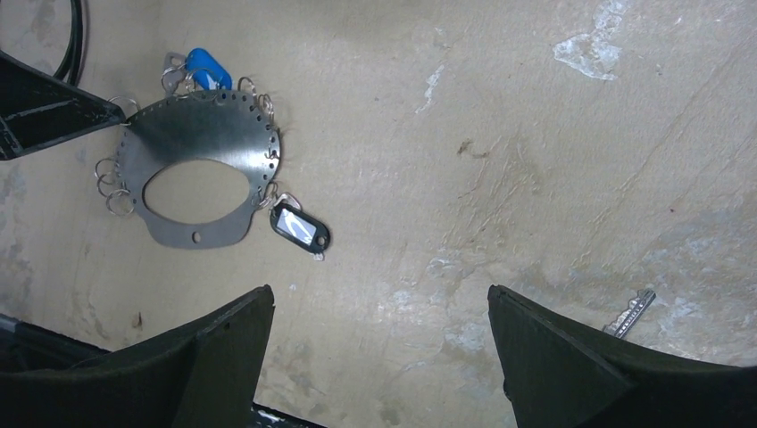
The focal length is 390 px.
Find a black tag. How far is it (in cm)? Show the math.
Location: (293, 223)
Edges: (291, 240), (307, 214)
Apparent span = √((307 - 291)² + (240 - 214)²) = 31 px
Physical span ≈ 2.1 cm
Distance from the camera = focal length × physical span / apparent span = 390 × 2.1 / 31 = 26.4 cm
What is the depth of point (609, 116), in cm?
19.1
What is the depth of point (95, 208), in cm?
35.1
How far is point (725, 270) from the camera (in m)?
0.177
